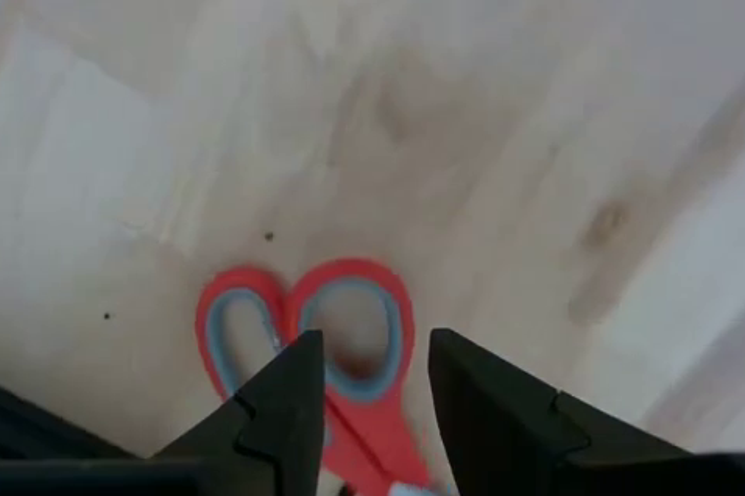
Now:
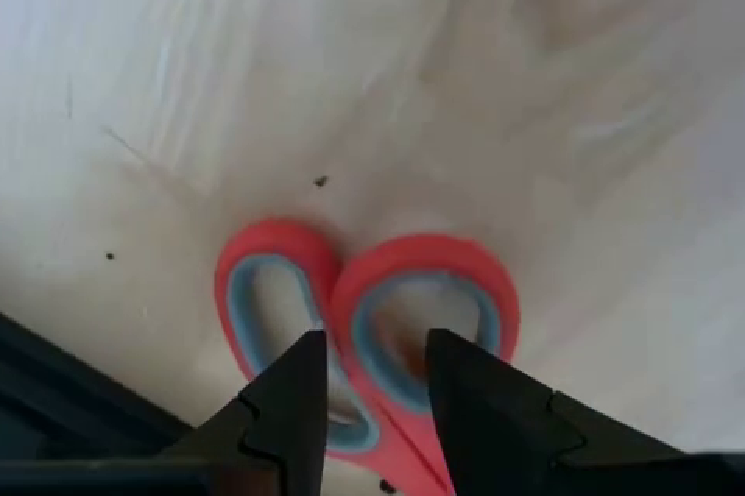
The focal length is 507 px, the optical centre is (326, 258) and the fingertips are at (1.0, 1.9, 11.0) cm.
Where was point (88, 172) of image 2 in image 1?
[95, 249]
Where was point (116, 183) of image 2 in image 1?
[117, 255]
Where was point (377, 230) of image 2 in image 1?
[311, 262]
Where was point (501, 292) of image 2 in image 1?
[398, 295]
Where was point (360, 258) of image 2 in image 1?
[302, 281]
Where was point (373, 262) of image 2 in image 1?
[310, 283]
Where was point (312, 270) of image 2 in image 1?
[268, 297]
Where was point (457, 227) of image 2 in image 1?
[365, 254]
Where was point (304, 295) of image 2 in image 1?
[263, 318]
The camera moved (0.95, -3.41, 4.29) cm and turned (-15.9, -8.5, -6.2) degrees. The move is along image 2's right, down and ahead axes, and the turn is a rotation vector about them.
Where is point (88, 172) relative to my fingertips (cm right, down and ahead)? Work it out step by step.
Same point in image 1: (95, 249)
Lens distortion: small
Without the rotation = (95, 249) rotated by (15.9, 8.5, 6.2) degrees = (182, 87)
Shift in x = 182 - 88 = 94 px
Pixels from centre = 182 - 326 = -144 px
Depth = (focal length × move right - pixels from centre × move ahead) / shift = (507 × 0.95 - (-144) × 4.29) / 94 = (481.65 - (-617.76)) / 94 = 1099.41 / 94 = 11.7 cm
Right of the camera = (x - centre x) × depth / focal length = (88 - 326) × 11.7 / 507 = -5.5 cm
Down from the camera = (y - centre y) × depth / focal length = (172 - 258) × 11.7 / 507 = -2.0 cm
From the fingertips = (right, down, depth) - fingertips = (-5.5, -2.0, 11.7) - (1.0, 1.9, 11.0) = (-6.5, -3.9, 0.7) cm
Would closing now pinch that exact spot? no
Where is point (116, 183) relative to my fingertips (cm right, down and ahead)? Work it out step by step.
Same point in image 1: (117, 255)
Lens distortion: small
Without the rotation = (117, 255) rotated by (15.9, 8.5, 6.2) degrees = (203, 95)
Shift in y = 95 - 183 = -88 px
Pixels from centre = 95 - 258 = -163 px
Depth = (focal length × move down - pixels from centre × move ahead) / shift = (507 × (-3.41) - (-163) × 4.29) / (-88) = (-1728.87 - (-699.27)) / (-88) = -1029.6 / (-88) = 11.7 cm
Right of the camera = (x - centre x) × depth / focal length = (116 - 326) × 11.7 / 507 = -4.8 cm
Down from the camera = (y - centre y) × depth / focal length = (183 - 258) × 11.7 / 507 = -1.7 cm
From the fingertips = (right, down, depth) - fingertips = (-4.8, -1.7, 11.7) - (1.0, 1.9, 11.0) = (-5.8, -3.6, 0.7) cm
Would closing now pinch that exact spot? no
